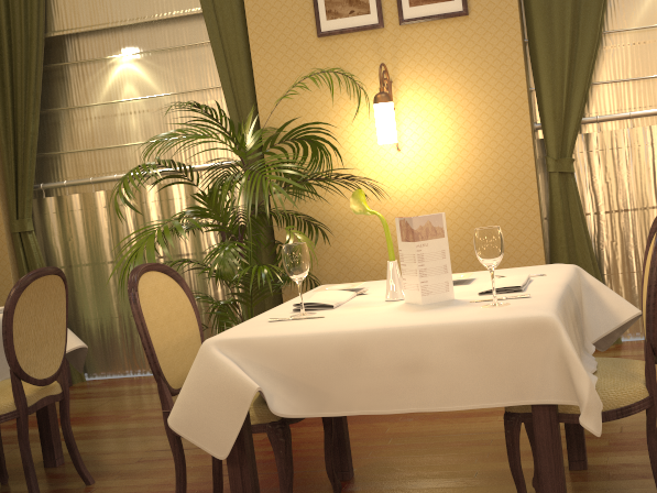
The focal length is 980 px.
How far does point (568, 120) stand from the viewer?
5556 mm

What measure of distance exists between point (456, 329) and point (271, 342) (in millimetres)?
534

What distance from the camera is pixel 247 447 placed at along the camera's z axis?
2.91 metres

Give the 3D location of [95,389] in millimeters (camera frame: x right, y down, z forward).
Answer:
(-1486, 914, 6415)

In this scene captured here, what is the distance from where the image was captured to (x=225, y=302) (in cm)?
577

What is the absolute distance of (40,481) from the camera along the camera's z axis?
4412 mm

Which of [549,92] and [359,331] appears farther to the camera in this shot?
[549,92]

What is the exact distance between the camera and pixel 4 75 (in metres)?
6.59

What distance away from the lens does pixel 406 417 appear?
4625 millimetres

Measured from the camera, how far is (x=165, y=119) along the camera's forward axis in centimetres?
651

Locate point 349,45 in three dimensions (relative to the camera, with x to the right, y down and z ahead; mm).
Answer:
(128, -1200, 5854)

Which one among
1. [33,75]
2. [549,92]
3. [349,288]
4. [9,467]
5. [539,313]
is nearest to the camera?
[539,313]

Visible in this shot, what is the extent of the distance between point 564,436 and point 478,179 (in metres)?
2.10

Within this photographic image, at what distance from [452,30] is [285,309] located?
2.92 metres

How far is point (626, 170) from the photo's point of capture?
5621 mm

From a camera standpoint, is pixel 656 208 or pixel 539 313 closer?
pixel 539 313

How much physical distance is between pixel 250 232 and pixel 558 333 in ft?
10.4

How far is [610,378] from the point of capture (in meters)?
2.88

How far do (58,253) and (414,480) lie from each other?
12.7 ft

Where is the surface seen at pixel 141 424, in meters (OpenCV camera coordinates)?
(-0.98, 0.94, 5.25)

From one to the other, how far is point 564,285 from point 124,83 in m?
4.24

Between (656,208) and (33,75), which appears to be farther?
(33,75)

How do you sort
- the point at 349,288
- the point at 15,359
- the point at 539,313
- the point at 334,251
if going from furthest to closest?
the point at 334,251
the point at 15,359
the point at 349,288
the point at 539,313
